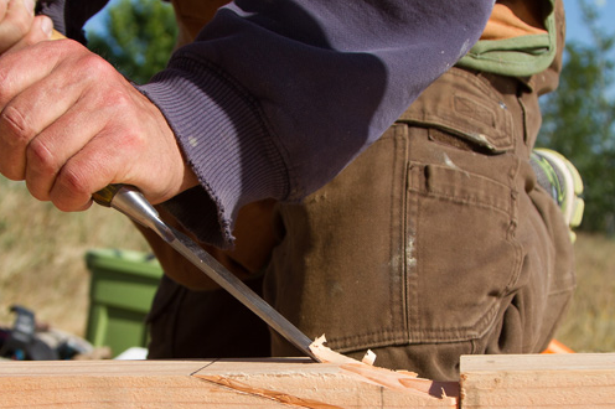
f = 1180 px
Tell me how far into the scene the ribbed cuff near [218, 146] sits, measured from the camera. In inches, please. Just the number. 24.5
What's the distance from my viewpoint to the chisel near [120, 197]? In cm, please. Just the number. 58.3
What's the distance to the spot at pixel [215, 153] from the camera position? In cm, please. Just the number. 62.0
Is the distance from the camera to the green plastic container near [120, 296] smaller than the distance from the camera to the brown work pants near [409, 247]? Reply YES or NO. NO.
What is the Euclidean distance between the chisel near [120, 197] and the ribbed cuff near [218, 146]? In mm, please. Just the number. 65
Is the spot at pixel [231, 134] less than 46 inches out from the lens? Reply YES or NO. YES.
